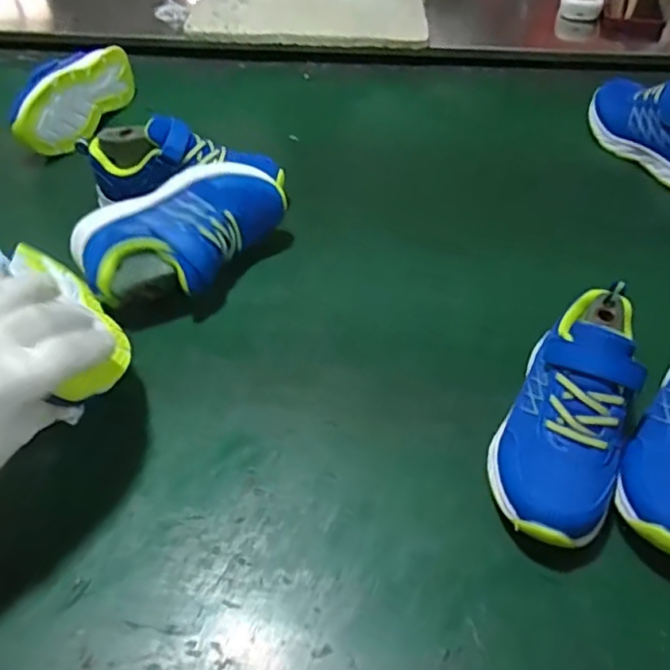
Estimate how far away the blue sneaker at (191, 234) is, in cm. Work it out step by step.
Edge pixels: (81, 272), (284, 181)
True span parallel to the image plane ≈ 18.6 cm
Span in the image = √((284 - 81)² + (272 - 181)²) = 222 px
Focal length ≈ 630 px
Distance = focal length · true span / span in the image = 630 · 18.6 / 222 = 52.8 cm
